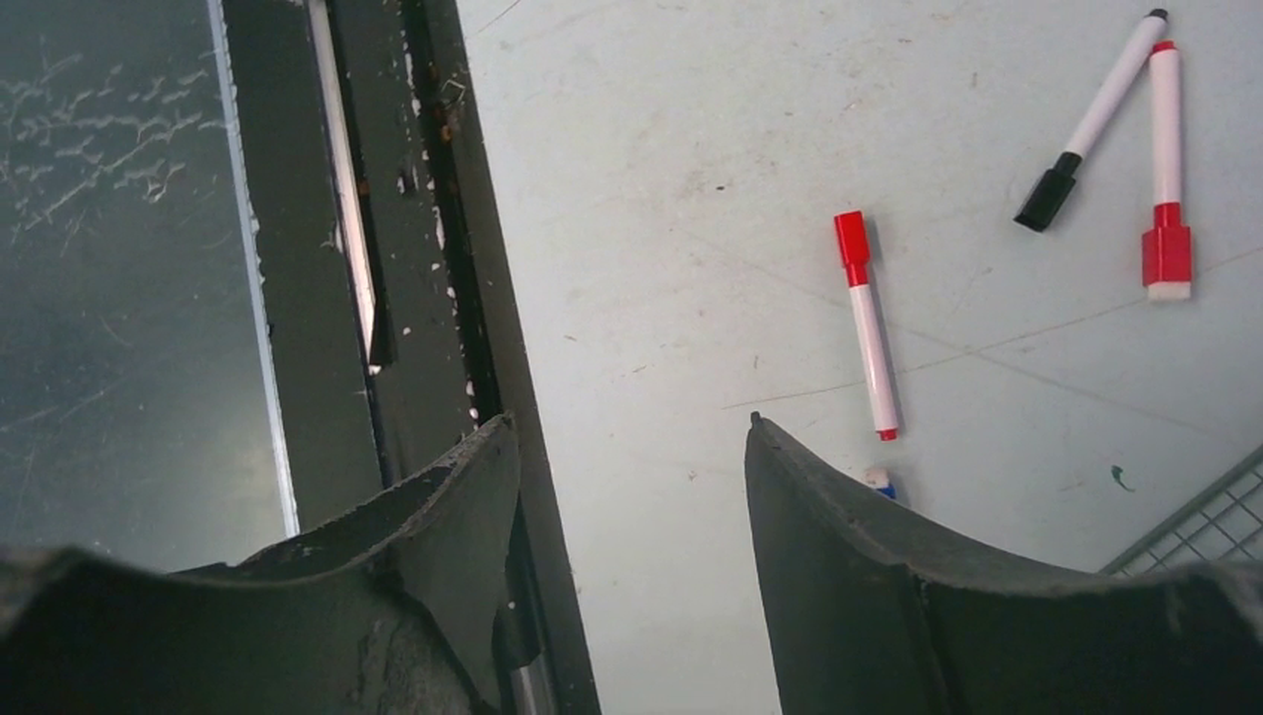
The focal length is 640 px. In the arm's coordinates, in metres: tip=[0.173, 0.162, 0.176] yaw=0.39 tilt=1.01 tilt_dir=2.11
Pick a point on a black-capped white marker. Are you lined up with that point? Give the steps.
Black-capped white marker: pixel (1046, 200)
Where the gripper would land if lowered vertically: (712, 426)
Offset right in the picture ≈ 0.148 m
Offset up in the picture ≈ 0.097 m
Picture right, in the arm's axes = (cos(yaw), sin(yaw)) = (cos(0.39), sin(0.39)) = (0.925, 0.380)
Picture up, in the arm's axes = (-sin(yaw), cos(yaw)) = (-0.380, 0.925)
Move = offset right * picture right + offset up * picture up = 0.148 * (0.925, 0.380) + 0.097 * (-0.380, 0.925) = (0.100, 0.146) m
Target = tip + move = (0.173, 0.162) + (0.100, 0.146) = (0.273, 0.308) m
Distance to move = sqrt(0.100^2 + 0.146^2) = 0.177 m
Lined up (within 0.02 m)? 0.177 >= 0.02, so no
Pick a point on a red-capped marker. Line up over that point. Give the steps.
Red-capped marker: pixel (848, 222)
Where the gripper would land if lowered vertically: (712, 426)
Offset right in the picture ≈ 0.065 m
Offset up in the picture ≈ 0.092 m
Picture right, in the arm's axes = (cos(yaw), sin(yaw)) = (cos(0.39), sin(0.39)) = (0.925, 0.380)
Picture up, in the arm's axes = (-sin(yaw), cos(yaw)) = (-0.380, 0.925)
Move = offset right * picture right + offset up * picture up = 0.065 * (0.925, 0.380) + 0.092 * (-0.380, 0.925) = (0.025, 0.110) m
Target = tip + move = (0.173, 0.162) + (0.025, 0.110) = (0.198, 0.272) m
Distance to move = sqrt(0.025^2 + 0.110^2) = 0.113 m
Already lined up (within 0.02 m)? 0.113 >= 0.02, so no
